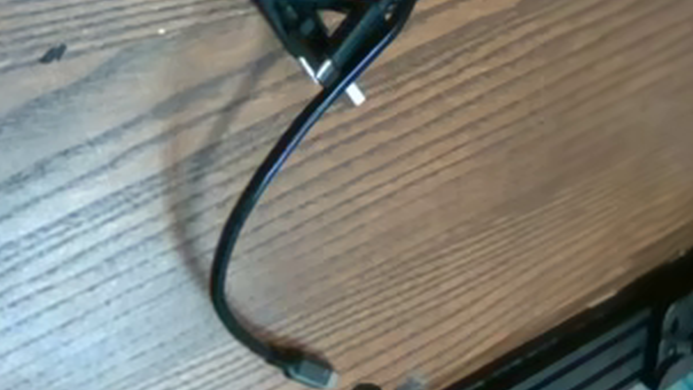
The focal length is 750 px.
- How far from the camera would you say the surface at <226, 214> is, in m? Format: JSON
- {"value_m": 0.260}
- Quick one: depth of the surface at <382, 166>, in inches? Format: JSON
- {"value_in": 11.2}
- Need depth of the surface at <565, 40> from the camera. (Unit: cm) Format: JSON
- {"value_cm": 30.7}
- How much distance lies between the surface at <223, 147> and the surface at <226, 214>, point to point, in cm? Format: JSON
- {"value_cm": 2.5}
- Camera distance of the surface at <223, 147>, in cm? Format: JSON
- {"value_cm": 24.8}
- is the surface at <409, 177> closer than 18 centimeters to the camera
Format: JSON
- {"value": false}
